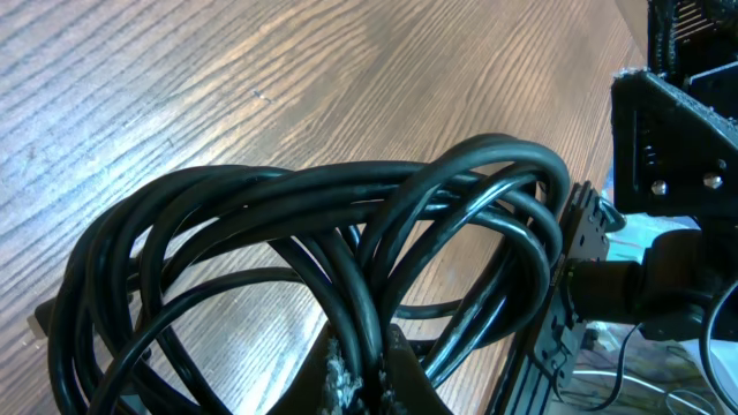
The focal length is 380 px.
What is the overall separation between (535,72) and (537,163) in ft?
1.450

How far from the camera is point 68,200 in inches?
7.75

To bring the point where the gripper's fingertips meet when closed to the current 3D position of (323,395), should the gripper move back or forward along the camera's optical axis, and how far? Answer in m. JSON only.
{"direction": "back", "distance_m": 0.035}

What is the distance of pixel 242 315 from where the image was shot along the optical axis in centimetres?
23.9

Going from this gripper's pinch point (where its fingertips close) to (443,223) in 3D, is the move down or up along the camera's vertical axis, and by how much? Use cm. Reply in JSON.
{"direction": "up", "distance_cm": 3.0}

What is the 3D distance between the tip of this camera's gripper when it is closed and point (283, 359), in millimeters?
178

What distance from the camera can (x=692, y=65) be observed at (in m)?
0.231

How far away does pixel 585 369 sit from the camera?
4.734 ft

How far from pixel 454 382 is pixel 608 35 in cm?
61.7

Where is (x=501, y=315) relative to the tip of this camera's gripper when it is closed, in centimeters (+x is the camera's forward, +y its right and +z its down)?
(2.0, 4.1, -0.1)

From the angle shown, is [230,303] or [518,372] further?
[518,372]

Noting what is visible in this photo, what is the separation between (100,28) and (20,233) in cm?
12.3

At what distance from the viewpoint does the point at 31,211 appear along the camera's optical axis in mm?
188

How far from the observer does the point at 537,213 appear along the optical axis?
104 mm

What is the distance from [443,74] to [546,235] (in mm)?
304

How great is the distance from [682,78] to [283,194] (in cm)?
27.5

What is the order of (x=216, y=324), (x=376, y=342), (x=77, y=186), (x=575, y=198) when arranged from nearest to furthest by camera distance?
(x=376, y=342) < (x=77, y=186) < (x=216, y=324) < (x=575, y=198)

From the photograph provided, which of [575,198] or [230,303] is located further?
[575,198]

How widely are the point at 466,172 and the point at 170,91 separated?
0.693 feet

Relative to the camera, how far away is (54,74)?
20.1 cm

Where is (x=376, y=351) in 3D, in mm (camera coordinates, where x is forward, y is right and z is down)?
(87, 1, 33)

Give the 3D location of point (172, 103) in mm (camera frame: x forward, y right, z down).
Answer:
(232, -123, -65)

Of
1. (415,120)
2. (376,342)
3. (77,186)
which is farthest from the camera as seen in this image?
(415,120)

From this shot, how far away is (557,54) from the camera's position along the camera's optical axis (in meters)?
0.512

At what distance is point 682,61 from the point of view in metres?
0.233

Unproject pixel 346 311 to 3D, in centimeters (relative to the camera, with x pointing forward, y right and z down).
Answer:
(9.0, -0.6, 2.5)
